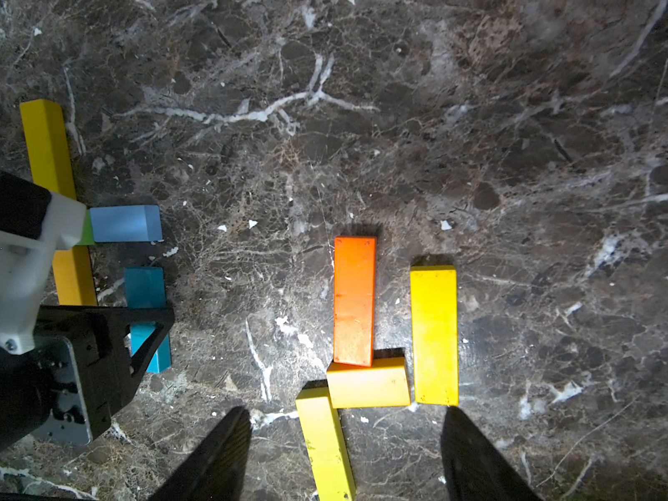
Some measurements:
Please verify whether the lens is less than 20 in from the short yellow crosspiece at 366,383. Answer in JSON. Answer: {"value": true}
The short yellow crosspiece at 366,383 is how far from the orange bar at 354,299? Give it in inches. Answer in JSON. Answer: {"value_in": 2.4}
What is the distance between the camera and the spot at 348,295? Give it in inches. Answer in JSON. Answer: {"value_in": 8.0}
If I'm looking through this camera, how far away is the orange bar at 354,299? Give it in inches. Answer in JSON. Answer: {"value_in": 8.0}
